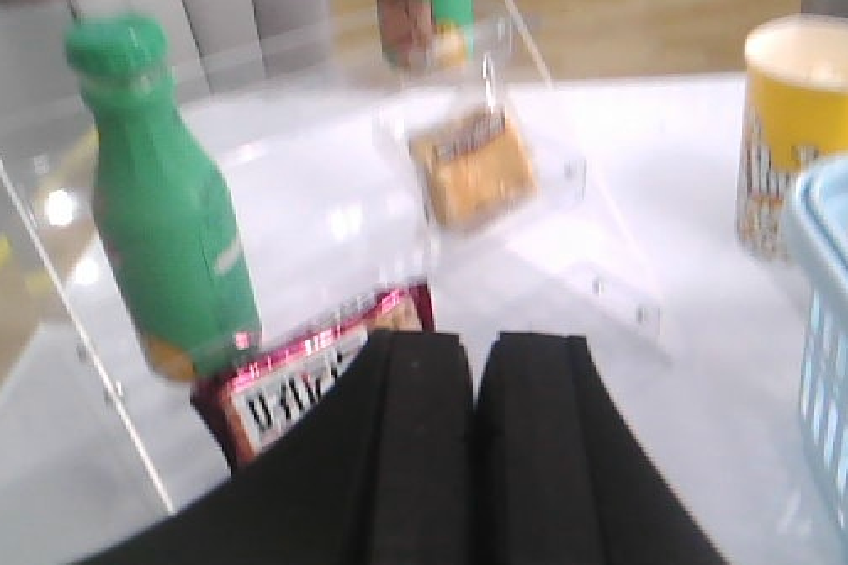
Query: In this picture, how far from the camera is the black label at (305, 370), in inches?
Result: 17.5 inches
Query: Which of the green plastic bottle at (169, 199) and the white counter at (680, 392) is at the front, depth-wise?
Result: the green plastic bottle
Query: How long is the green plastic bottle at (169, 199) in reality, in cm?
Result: 19.3 centimeters
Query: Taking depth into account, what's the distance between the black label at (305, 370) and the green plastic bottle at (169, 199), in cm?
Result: 11.7 centimeters
